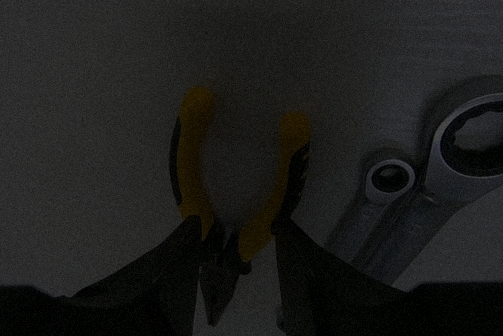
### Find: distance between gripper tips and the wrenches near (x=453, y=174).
3.3 inches

